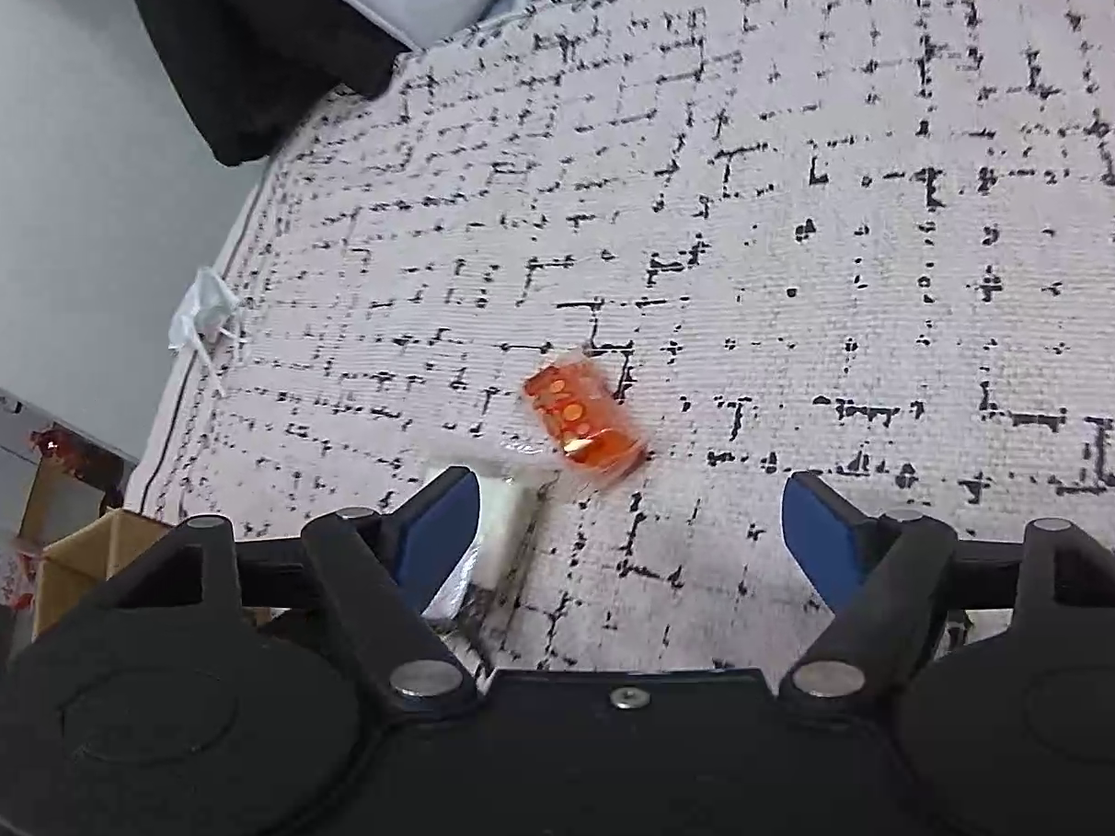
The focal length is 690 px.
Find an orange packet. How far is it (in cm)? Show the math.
Position in the image: (583, 416)
Edge pixels: (550, 440), (613, 399)
Apparent size = sqrt((613 - 550)**2 + (440 - 399)**2) = 75 px
Physical size ~ 2.6 cm
Distance = focal length * physical size / apparent size = 690 * 2.6 / 75 = 23.9 cm
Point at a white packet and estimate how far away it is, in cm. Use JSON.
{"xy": [500, 529], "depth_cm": 21.9}
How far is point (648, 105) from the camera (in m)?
0.309
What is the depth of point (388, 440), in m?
0.294
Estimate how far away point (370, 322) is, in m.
0.344
